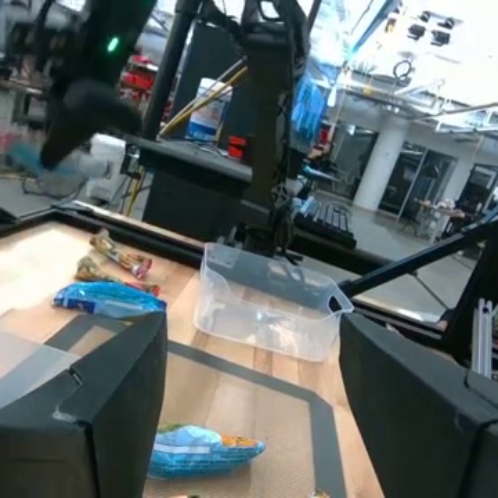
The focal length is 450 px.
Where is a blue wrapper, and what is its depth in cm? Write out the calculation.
Pixel: (112, 299)
Opposite edges: (61, 290), (165, 309)
Span in the image = √((165 − 61)² + (309 − 290)²) = 106 px
Real span ≈ 12.7 cm
Distance = focal length × real span ÷ span in the image = 450 × 12.7 ÷ 106 = 53.9 cm
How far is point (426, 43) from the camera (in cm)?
427.8
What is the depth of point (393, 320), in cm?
83.5
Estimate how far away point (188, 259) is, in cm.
85.4
